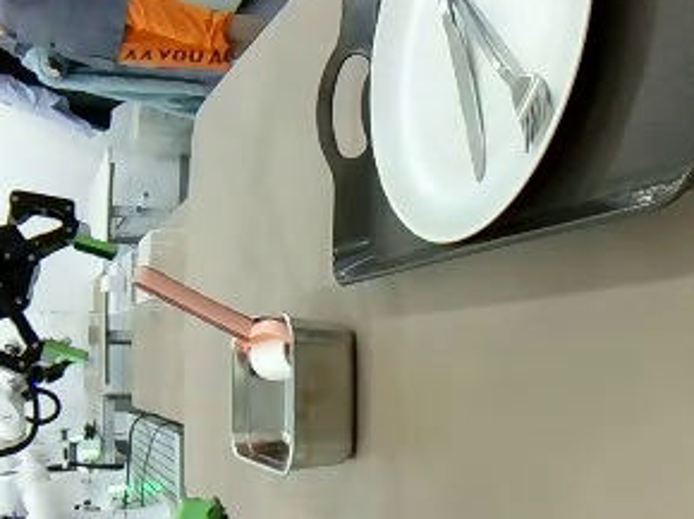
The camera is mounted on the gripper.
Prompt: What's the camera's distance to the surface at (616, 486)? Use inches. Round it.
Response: Around 15in.

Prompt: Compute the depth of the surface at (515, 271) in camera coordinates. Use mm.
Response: Around 471mm.

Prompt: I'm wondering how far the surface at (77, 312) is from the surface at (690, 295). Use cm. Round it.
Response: That's roughly 515cm.

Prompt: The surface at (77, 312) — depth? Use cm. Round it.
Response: Depth: 516cm.

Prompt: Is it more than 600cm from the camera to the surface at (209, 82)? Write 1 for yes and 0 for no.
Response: 0

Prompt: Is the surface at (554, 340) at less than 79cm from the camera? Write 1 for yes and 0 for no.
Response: 1

